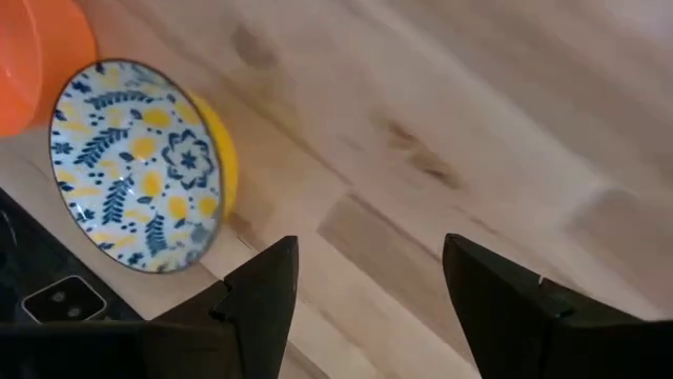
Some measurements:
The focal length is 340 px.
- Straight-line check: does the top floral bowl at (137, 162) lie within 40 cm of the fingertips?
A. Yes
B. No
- A
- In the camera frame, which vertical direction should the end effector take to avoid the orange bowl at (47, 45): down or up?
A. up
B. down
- B
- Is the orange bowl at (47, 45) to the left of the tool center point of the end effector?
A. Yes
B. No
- A
